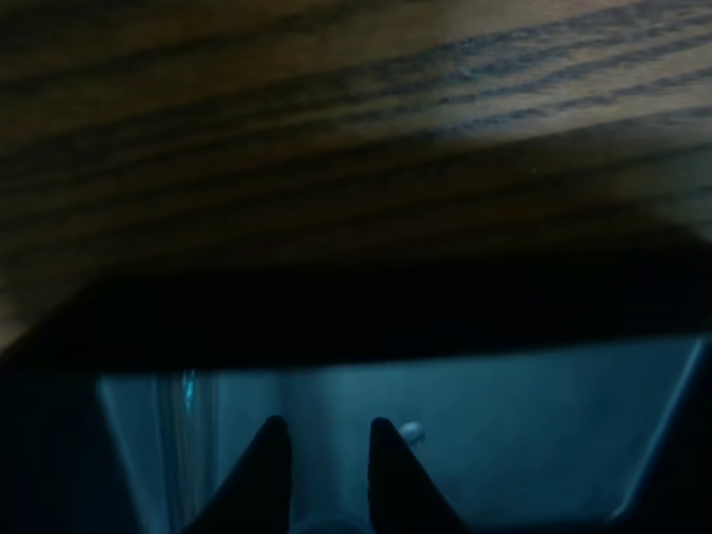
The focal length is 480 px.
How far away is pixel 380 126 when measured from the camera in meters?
0.099

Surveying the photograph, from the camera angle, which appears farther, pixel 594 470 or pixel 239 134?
pixel 594 470

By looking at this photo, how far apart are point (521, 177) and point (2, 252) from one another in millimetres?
116

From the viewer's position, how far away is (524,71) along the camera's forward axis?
9.9cm

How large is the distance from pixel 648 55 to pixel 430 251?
0.196 feet

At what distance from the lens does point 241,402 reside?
12.6 cm

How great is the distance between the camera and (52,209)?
9.7cm

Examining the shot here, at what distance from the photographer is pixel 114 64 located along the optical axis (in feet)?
0.283

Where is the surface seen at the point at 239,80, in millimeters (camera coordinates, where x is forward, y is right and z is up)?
(91, -22, 36)

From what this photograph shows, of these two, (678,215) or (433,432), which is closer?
(678,215)

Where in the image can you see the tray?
(40, 387)

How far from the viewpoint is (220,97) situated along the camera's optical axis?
92 mm

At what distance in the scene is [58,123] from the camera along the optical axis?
89 mm

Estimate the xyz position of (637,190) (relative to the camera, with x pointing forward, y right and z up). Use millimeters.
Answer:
(116, 65, 18)

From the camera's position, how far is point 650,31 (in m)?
0.100

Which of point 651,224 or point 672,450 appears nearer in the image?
point 651,224

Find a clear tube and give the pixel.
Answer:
(184,423)

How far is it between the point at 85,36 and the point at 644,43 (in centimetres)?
10.8

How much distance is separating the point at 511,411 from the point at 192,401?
90 mm
